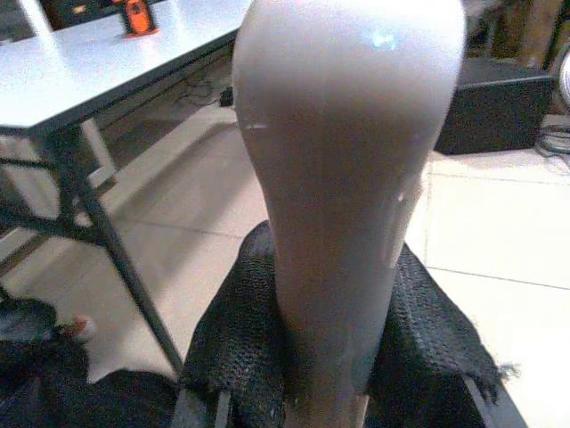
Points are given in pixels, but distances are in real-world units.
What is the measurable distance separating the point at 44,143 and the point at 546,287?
43.38 inches

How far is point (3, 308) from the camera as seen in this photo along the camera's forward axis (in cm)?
87.4

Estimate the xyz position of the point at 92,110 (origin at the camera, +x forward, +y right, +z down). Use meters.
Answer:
(0.485, -0.265, -0.142)

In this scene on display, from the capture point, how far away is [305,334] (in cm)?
6.0

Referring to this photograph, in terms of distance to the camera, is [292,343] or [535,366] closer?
[292,343]

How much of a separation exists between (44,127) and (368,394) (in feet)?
1.619

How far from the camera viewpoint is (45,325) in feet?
2.818

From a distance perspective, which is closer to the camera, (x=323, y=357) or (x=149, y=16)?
(x=323, y=357)

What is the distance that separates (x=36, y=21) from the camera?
3.960ft

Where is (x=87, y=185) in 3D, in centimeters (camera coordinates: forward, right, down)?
(53.1, -29.6, -4.3)

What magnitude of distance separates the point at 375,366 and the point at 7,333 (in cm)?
103.3

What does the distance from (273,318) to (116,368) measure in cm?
97.7

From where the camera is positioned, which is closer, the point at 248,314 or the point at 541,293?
the point at 248,314

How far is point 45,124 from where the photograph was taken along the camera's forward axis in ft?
1.413

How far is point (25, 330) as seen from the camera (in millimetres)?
838

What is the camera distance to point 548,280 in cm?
93.3

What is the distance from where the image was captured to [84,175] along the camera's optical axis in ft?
1.709
